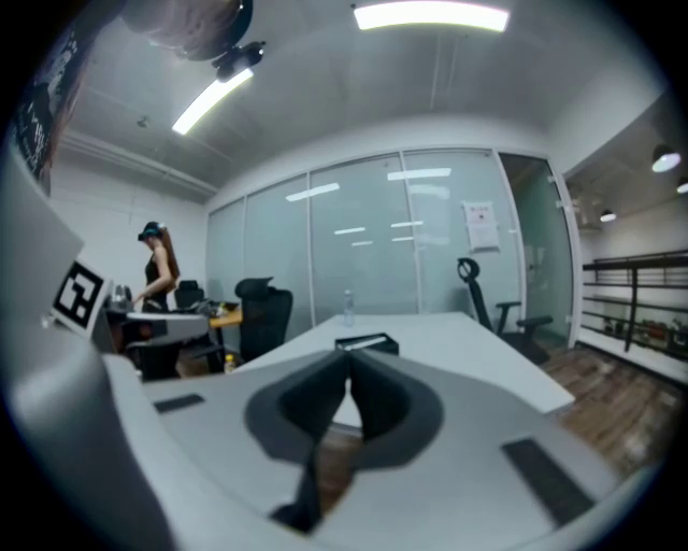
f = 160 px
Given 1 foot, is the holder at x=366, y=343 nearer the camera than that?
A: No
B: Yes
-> A: No
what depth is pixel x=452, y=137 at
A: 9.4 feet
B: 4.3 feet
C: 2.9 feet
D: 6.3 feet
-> B: 4.3 feet
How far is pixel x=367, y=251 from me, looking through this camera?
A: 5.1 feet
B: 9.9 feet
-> A: 5.1 feet
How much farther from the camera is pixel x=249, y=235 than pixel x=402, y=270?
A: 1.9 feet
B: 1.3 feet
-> A: 1.9 feet
